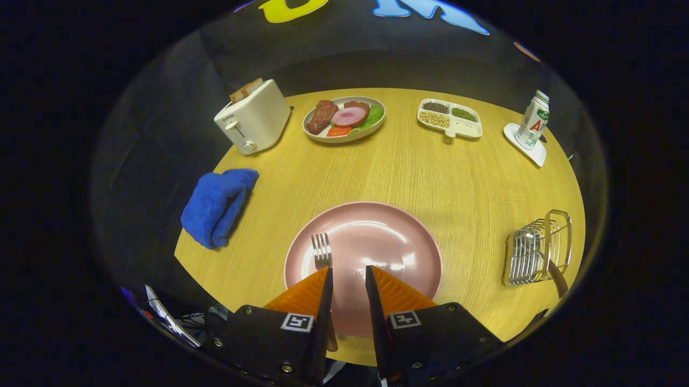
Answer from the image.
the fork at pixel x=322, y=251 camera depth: 0.230 m.
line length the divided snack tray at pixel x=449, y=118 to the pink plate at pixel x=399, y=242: 0.354 m.
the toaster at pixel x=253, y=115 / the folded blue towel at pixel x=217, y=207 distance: 0.234 m.
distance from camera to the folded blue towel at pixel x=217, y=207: 0.249 m.
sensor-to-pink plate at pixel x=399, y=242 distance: 0.220 m.
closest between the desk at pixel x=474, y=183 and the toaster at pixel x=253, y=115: The desk.
